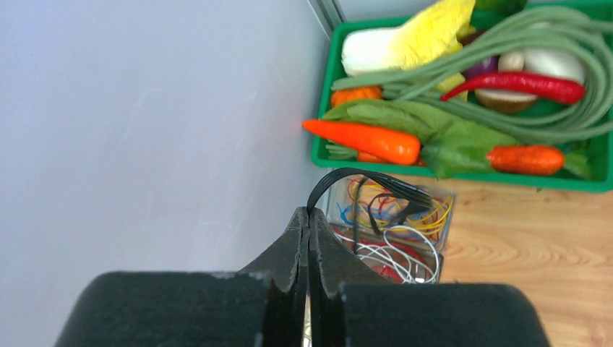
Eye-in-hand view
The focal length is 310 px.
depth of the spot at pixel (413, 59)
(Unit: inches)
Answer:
17.0 inches
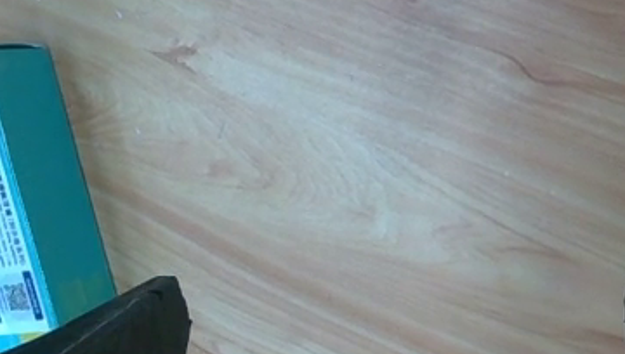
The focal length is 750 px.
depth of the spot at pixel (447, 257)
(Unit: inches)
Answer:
11.8 inches
